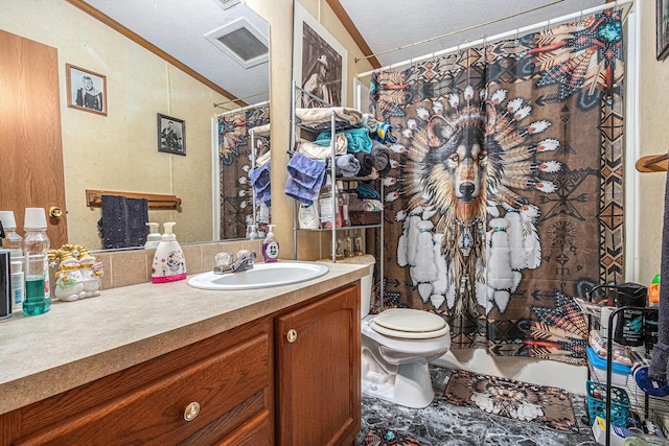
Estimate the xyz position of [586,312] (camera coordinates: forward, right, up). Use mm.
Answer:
(1318, 1104, -393)

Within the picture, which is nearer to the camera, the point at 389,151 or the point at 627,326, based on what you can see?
the point at 627,326

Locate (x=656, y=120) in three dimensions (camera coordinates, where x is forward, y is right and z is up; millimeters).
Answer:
(1316, 1408, 447)

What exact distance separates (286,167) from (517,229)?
1387 mm

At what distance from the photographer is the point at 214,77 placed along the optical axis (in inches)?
51.7

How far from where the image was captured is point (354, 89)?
2293 mm

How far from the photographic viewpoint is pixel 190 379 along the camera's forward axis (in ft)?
2.00

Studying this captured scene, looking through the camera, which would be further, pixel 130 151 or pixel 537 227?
pixel 537 227

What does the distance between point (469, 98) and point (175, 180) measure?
5.58 ft

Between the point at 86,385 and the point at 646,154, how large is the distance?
2.18 m

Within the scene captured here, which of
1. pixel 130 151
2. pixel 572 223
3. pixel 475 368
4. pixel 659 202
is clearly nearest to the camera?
pixel 130 151

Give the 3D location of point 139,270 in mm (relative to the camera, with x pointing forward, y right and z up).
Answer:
(1007, -651, -157)

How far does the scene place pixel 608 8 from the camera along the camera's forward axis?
5.22 feet

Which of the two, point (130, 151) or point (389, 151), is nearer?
point (130, 151)

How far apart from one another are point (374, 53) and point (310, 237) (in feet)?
5.45

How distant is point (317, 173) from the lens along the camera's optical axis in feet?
5.11

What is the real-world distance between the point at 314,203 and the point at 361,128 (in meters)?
0.50

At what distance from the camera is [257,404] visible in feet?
2.54

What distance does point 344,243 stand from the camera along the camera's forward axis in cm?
201

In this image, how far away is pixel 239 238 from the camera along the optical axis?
4.63 ft

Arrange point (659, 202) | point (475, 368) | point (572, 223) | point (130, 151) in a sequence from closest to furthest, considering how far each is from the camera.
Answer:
point (130, 151) < point (659, 202) < point (572, 223) < point (475, 368)

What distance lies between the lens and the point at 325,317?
1035 mm

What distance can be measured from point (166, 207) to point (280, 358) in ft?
2.32
